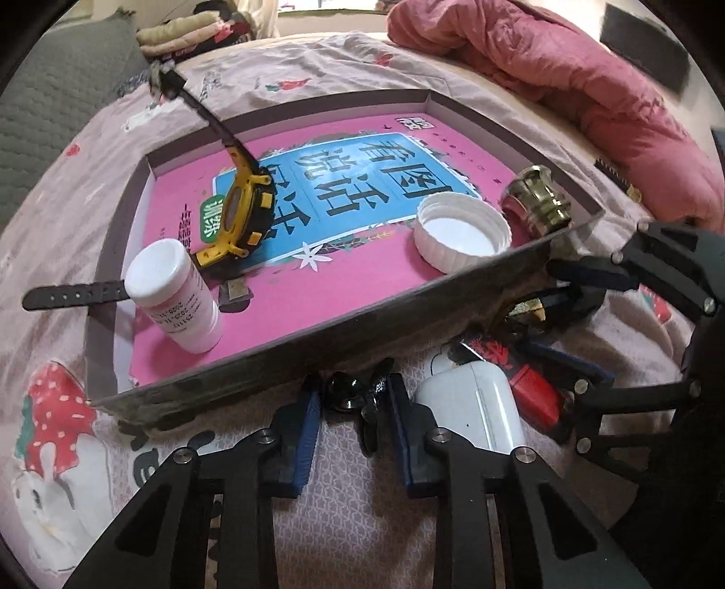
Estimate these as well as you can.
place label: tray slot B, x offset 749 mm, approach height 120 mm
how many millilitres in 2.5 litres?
2.5 litres is 2500 millilitres.
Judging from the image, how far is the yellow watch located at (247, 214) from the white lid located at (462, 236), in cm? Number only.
10.6
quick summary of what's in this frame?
Black robot grippers are working over a patterned bed sheet, with a shallow pink-bottomed box of small items and a pink quilt behind it.
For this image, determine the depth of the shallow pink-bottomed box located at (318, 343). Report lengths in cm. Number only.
9.2
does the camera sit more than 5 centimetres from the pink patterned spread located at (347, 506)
Yes
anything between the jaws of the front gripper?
Yes, a small glossy black object is between the two fingers.
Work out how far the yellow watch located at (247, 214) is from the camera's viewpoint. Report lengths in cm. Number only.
11.3
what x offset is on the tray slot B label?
749 mm
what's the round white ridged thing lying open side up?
It's a white plastic screw cap.
